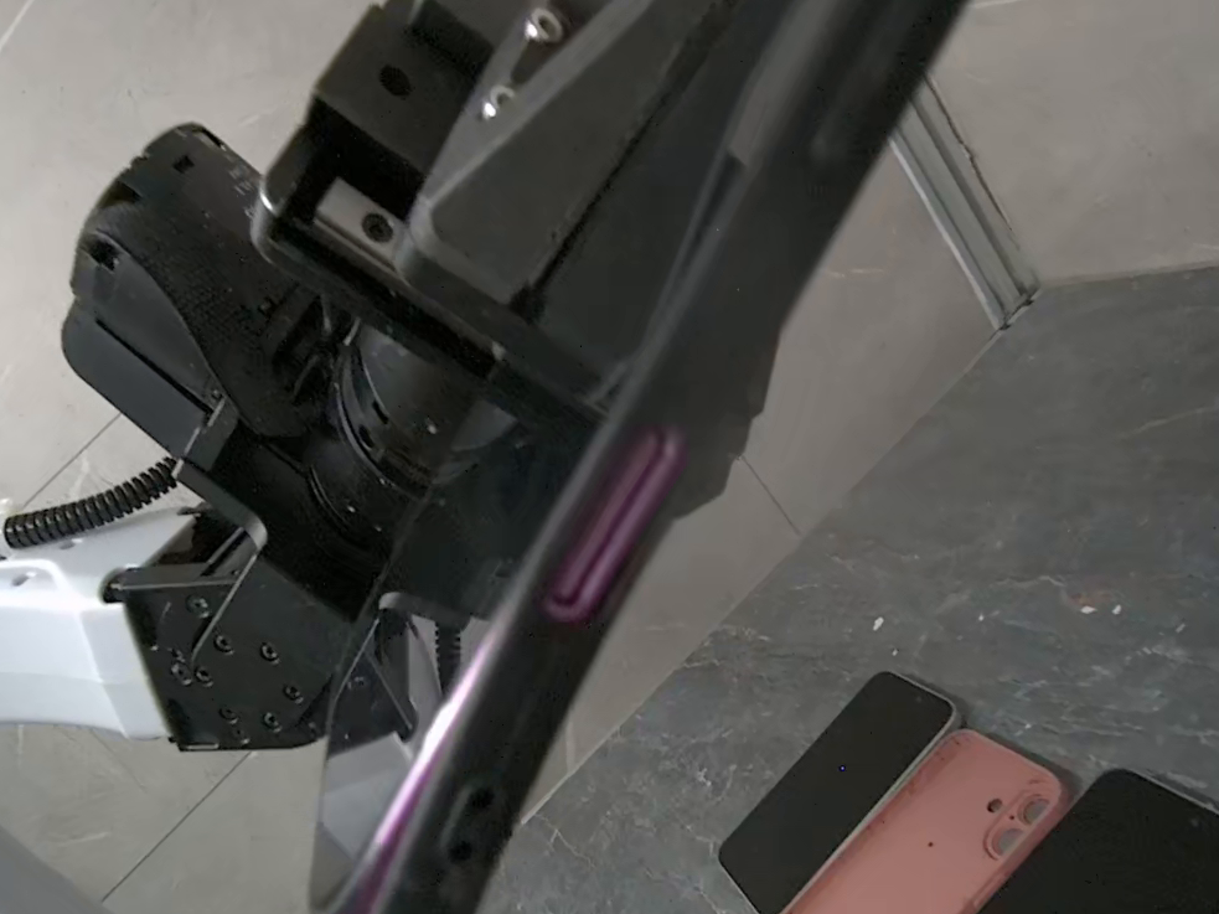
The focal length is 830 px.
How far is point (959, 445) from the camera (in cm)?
62.8
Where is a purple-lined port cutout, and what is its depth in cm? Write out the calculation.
Location: (646, 479)
Edge pixels: (560, 621), (672, 431)
Size in pixels = sqrt((672 - 560)^2 + (621 - 431)^2) = 221 px
Physical size: about 1.8 cm
Distance from the camera = focal length * physical size / size in pixels = 830 * 1.8 / 221 = 6.8 cm
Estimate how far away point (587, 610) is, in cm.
7.4
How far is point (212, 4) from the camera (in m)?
0.61
